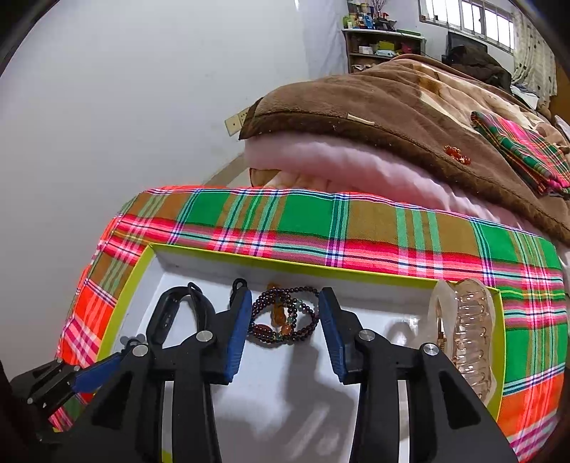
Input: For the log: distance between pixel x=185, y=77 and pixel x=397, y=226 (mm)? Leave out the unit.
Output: 949
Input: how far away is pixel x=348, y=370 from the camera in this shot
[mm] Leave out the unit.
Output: 65
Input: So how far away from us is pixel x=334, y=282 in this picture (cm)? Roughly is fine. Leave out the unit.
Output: 13
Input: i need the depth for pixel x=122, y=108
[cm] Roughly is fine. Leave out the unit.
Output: 52
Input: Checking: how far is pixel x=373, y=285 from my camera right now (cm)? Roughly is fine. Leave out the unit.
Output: 12
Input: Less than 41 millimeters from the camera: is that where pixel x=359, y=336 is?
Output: nope
